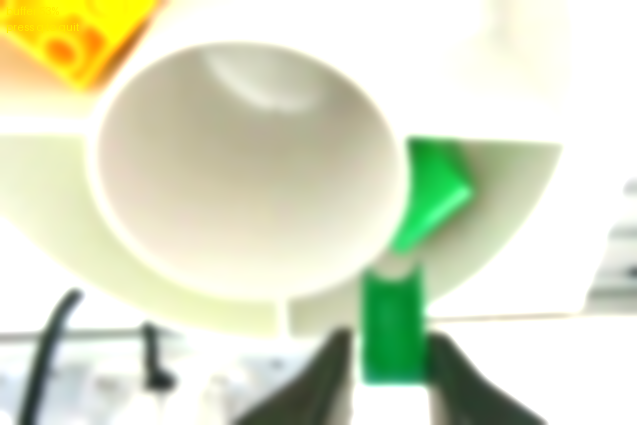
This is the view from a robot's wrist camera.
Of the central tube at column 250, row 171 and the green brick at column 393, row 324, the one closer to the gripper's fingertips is the green brick.
